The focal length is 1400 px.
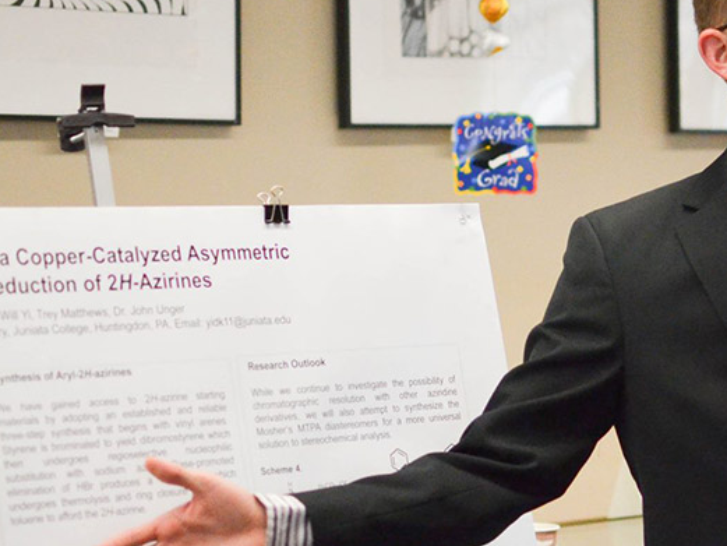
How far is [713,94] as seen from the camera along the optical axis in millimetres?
3242

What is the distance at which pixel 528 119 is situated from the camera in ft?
9.47

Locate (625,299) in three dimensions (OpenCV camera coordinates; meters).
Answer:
(0.32, 0.03, 1.69)

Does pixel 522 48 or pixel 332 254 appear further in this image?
pixel 522 48

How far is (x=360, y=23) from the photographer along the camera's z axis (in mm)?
2863

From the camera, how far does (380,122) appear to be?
2893 mm

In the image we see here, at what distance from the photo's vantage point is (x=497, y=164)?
2914 mm

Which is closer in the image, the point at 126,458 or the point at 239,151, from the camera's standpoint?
the point at 126,458

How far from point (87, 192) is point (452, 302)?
3.13 ft

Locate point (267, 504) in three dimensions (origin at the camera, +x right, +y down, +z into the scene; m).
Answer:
(-0.10, 0.25, 1.51)

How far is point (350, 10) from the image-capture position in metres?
2.85

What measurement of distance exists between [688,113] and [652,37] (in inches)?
7.7

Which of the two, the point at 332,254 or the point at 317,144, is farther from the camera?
the point at 317,144

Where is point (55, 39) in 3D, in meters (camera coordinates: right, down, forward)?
(-0.57, -0.43, 2.59)

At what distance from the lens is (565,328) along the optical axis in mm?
1718

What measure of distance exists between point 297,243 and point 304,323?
111 mm

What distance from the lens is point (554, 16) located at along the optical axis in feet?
10.0

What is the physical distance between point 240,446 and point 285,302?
8.1 inches

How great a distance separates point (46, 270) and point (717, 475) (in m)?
0.83

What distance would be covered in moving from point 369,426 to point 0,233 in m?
0.54

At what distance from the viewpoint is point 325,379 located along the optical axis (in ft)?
6.03
